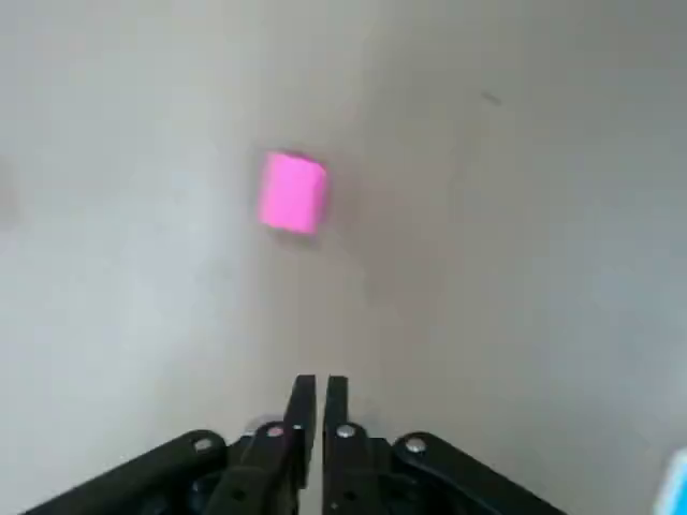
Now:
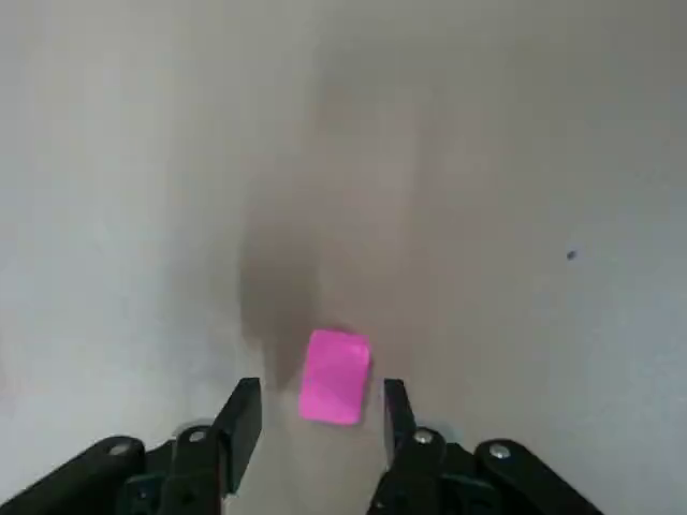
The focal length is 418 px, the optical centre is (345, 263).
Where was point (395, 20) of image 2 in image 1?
out of view
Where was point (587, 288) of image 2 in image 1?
[502, 125]
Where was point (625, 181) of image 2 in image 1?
[534, 33]
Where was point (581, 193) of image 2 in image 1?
[498, 42]
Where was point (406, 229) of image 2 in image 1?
[354, 67]
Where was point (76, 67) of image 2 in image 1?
out of view
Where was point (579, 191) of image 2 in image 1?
[496, 40]
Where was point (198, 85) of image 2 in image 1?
out of view
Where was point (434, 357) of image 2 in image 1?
[376, 182]
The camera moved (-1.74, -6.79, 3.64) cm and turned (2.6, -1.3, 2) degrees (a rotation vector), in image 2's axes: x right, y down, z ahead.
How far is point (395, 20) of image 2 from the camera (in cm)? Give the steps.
Match in image 1: out of view, so can't triangulate
Depth ~ 14.4 cm
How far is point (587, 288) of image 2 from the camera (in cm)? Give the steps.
Match in image 1: (502, 125)
Lens distortion: small
Without the rotation = (502, 125) rotated by (-2.6, 1.3, -2) degrees = (506, 139)
Disparity in y = 139 - 288 = -149 px
Pixels from centre = 139 - 263 = -124 px
Depth = (focal length * move down - pixels from centre * move ahead) / disparity = (418 * (-6.79) - (-124) * 3.64) / (-149) = (-2838.22 - (-451.36)) / (-149) = -2386.86 / (-149) = 16.0 cm
